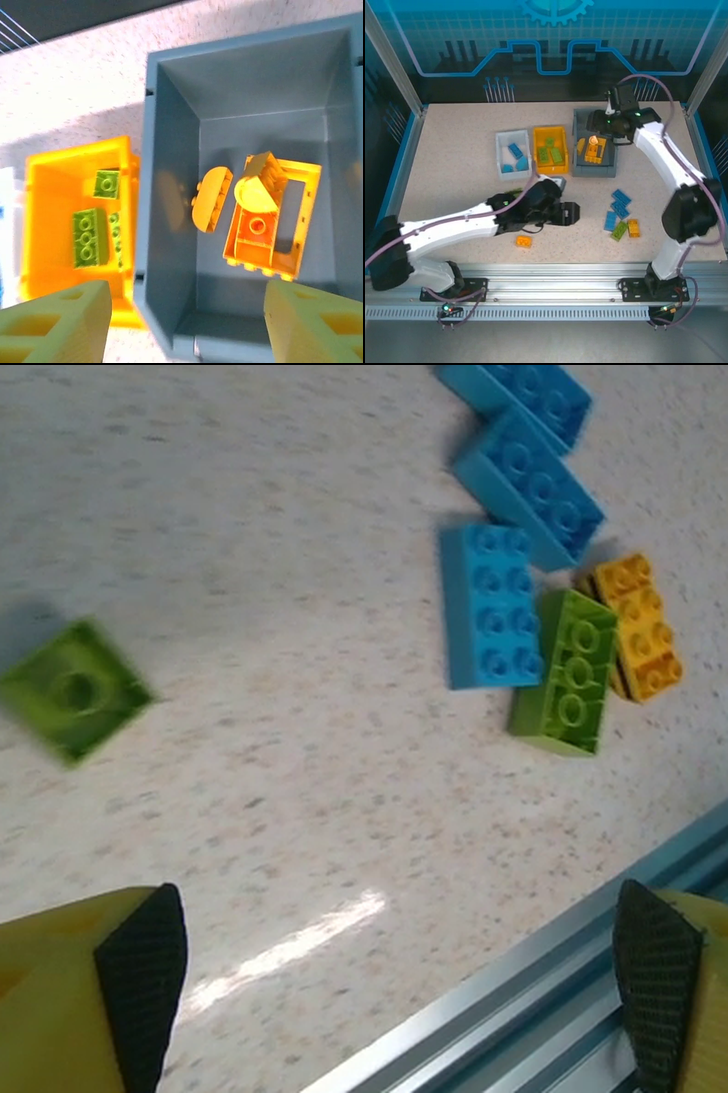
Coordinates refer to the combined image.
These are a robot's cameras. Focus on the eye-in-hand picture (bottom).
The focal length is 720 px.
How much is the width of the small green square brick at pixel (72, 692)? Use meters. Around 0.031 meters.
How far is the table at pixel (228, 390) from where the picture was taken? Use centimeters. Around 25.2 centimeters.
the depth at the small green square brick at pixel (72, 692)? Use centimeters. Around 19.8 centimeters.
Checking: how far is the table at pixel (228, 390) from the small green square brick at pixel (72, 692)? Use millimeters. Around 122 millimeters.
